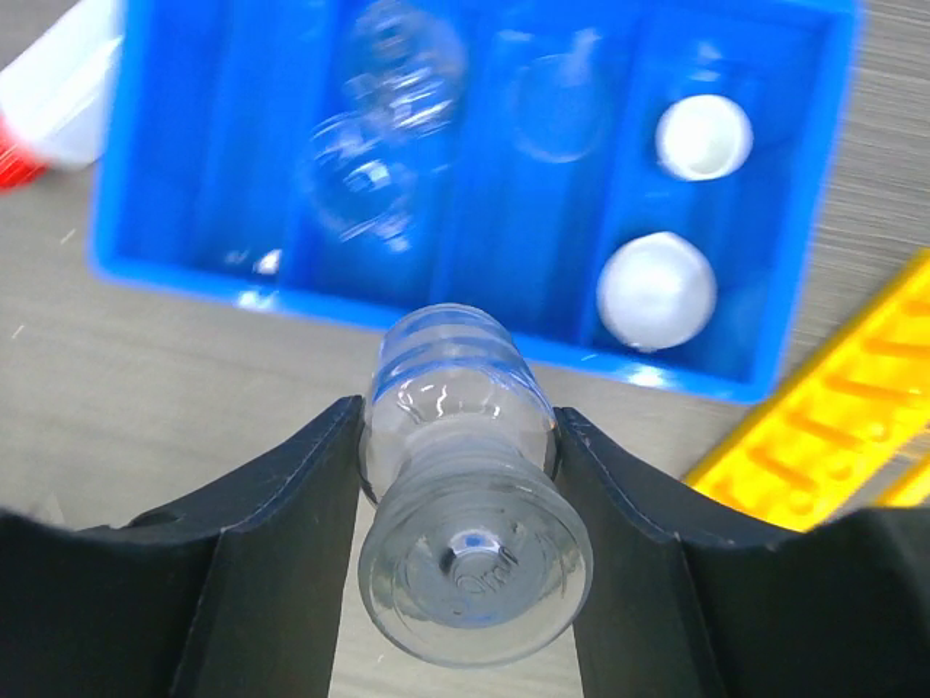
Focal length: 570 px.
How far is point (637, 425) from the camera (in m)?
0.367
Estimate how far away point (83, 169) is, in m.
0.362
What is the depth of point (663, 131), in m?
0.309
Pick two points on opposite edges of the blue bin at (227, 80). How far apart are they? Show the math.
Real span ~ 34.5 cm
Opposite edges: (117, 95), (817, 204)
Apparent span = sqrt((817 - 117)**2 + (204 - 95)**2) = 708 px
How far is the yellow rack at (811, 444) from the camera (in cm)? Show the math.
Real span ~ 7.4 cm
Opposite edges: (805, 362), (893, 454)
Apparent span = sqrt((893 - 805)**2 + (454 - 362)**2) = 127 px
Depth = focal length * real span / apparent span = 570 * 7.4 / 127 = 33.2 cm
